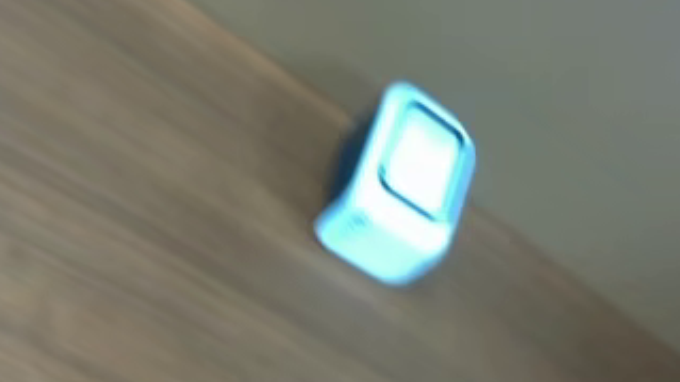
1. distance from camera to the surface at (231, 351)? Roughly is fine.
It's about 44 centimetres away.
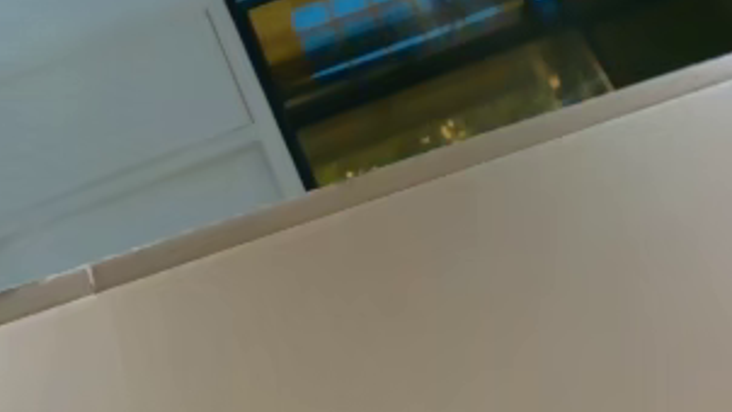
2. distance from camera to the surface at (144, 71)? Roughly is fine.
It's about 266 centimetres away.
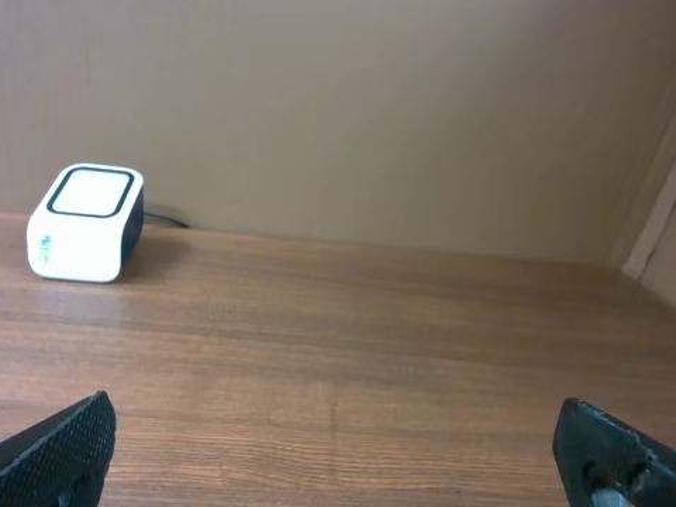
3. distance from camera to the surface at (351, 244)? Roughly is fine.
It's about 65 centimetres away.
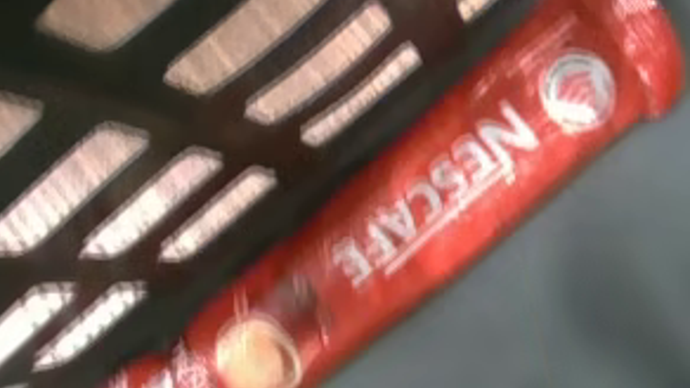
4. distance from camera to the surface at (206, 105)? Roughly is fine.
It's about 11 centimetres away.
